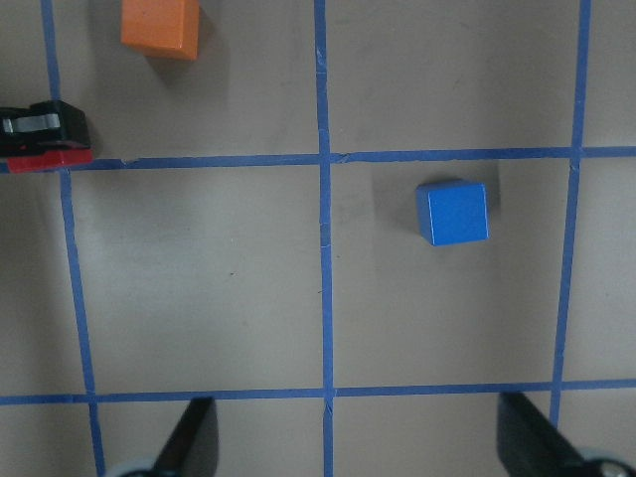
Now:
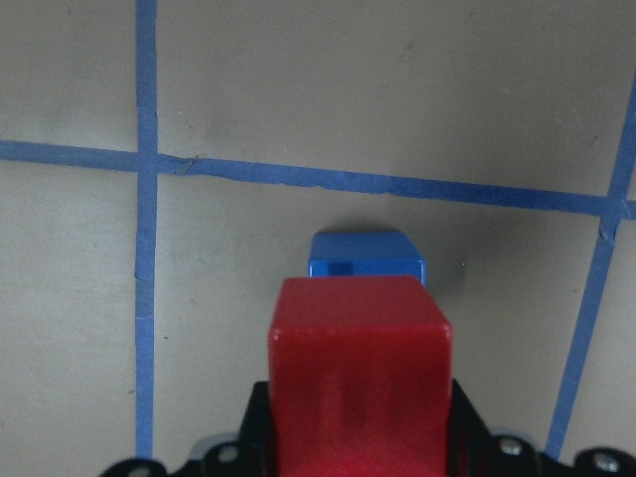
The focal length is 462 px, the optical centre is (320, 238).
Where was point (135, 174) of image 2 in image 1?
[318, 165]
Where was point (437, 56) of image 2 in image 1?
[472, 84]
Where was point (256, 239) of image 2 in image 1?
[385, 193]
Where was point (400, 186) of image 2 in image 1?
[460, 154]
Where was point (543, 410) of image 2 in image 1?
[555, 274]
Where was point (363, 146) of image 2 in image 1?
[438, 136]
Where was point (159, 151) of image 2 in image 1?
[330, 151]
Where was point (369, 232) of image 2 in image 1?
[446, 181]
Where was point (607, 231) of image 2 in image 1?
[574, 165]
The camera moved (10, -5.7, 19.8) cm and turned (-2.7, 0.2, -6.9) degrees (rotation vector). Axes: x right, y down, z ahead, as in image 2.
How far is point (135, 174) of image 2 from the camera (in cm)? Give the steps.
In image 1: (318, 165)
Lens distortion: small
Without the rotation = (318, 165) rotated by (2.7, -0.2, 6.9) degrees = (327, 143)
Shift in x = 327 - 135 = 192 px
Pixels from centre = 327 - 320 = 7 px
Depth = (focal length × move right - pixels from centre × move ahead) / shift = (462 × 10 - 7 × 19.8) / 192 = (4620 - 138.6) / 192 = 4481.4 / 192 = 23.3 cm
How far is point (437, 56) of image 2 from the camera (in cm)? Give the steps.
In image 1: (472, 84)
Lens distortion: small
Without the rotation = (472, 84) rotated by (2.7, -0.2, 6.9) degrees = (492, 79)
Shift in x = 492 - 437 = 55 px
Pixels from centre = 492 - 320 = 172 px
Depth = (focal length × move right - pixels from centre × move ahead) / shift = (462 × 10 - 172 × 19.8) / 55 = (4620 - 3405.6) / 55 = 1214.4 / 55 = 22.1 cm
